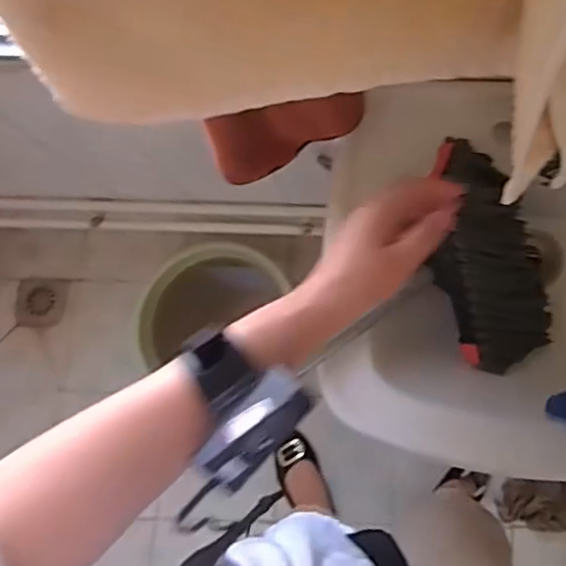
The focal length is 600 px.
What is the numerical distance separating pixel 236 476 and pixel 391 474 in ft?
3.487

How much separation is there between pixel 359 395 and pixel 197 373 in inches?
11.45

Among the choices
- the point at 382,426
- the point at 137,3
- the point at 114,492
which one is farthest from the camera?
the point at 382,426

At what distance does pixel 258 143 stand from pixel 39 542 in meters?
0.387

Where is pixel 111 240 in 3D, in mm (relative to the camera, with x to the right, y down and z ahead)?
(-405, -114, 1530)

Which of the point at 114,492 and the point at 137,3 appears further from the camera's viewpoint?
the point at 114,492

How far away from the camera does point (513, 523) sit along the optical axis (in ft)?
4.336

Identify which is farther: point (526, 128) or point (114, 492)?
point (114, 492)

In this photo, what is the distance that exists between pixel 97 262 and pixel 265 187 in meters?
0.530

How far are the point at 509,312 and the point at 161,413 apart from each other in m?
0.437

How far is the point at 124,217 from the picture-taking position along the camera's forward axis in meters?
1.300

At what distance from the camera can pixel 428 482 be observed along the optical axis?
52.10 inches

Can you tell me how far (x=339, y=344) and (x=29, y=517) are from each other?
34.2 cm

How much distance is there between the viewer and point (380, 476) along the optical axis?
1356 millimetres

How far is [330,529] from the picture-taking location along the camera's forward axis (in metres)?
0.559

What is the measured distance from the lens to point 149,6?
22.8 cm

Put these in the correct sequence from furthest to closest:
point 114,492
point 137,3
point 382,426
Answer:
point 382,426
point 114,492
point 137,3

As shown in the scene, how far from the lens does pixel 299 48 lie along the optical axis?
267 millimetres

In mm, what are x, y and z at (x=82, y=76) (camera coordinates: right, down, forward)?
(-83, -88, 255)

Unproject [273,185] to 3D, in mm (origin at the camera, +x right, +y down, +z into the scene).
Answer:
(-17, -208, 1253)

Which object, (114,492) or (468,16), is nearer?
(468,16)

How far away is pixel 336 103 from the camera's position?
1.875 feet

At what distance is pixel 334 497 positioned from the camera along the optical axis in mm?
1363
